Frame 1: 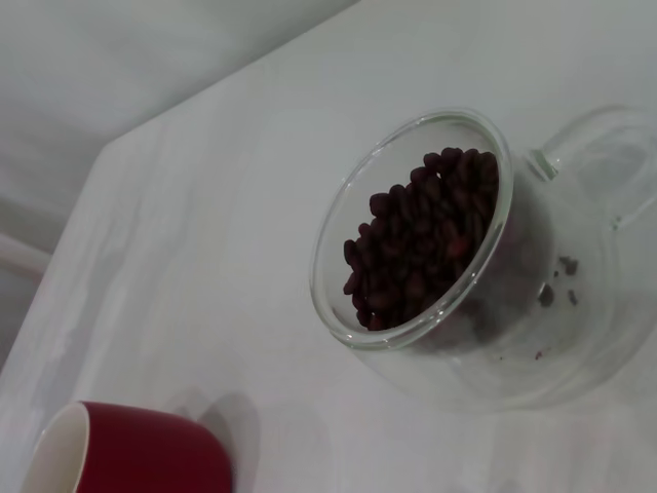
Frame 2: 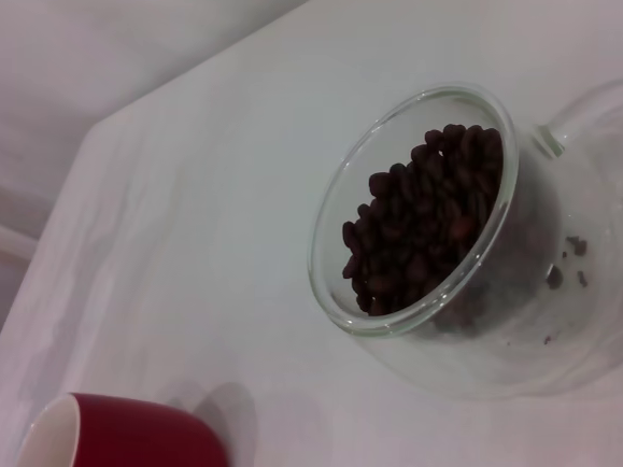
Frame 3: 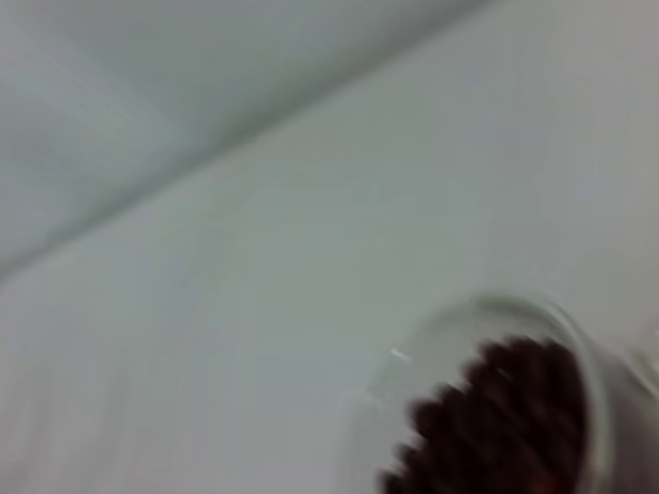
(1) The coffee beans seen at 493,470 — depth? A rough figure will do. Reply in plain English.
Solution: Close to 0.24 meters.
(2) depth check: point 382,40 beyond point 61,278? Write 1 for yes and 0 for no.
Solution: 0
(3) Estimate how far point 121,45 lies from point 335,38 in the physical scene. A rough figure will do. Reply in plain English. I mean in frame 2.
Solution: About 0.31 meters, straight-line.
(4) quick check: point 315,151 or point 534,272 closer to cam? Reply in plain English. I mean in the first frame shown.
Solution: Point 534,272, I think.
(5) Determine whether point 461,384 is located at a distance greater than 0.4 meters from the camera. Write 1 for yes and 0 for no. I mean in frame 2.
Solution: 0
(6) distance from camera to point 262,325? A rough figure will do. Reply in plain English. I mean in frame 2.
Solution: Estimated at 0.36 meters.
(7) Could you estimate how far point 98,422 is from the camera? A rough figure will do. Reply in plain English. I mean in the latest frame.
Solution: Depth: 0.58 meters.
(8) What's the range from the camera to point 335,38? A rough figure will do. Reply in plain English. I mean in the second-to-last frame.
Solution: Somewhere near 0.44 meters.
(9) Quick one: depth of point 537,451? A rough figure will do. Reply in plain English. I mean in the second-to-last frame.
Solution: About 0.21 meters from the camera.
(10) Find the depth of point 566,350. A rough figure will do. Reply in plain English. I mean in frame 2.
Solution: It's 0.21 meters away.
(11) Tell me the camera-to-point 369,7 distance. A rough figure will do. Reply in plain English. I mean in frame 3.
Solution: 0.50 meters.
